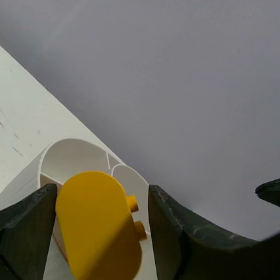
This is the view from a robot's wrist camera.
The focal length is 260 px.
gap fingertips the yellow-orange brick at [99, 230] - 2.4cm.
